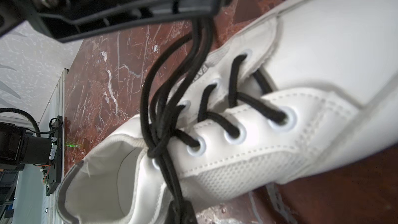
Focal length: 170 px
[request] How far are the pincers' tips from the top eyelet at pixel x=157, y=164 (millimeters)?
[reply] 31 mm, roughly.
